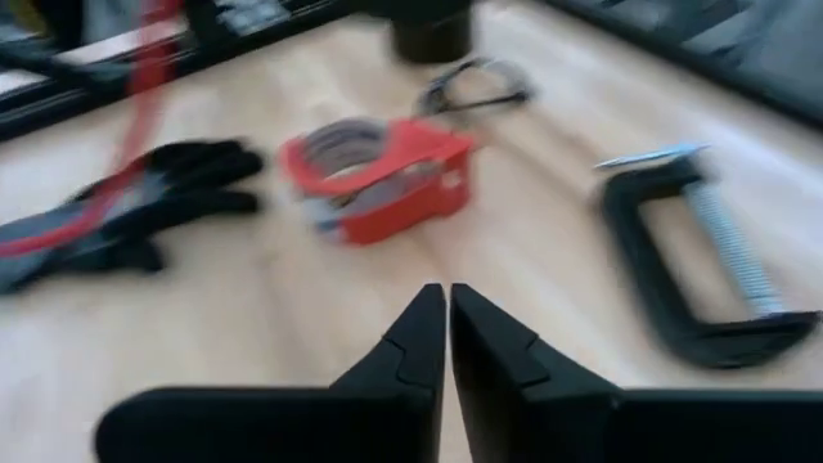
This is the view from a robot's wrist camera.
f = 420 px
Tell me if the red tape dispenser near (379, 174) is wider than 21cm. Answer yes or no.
no
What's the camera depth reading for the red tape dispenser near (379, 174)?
27.1cm
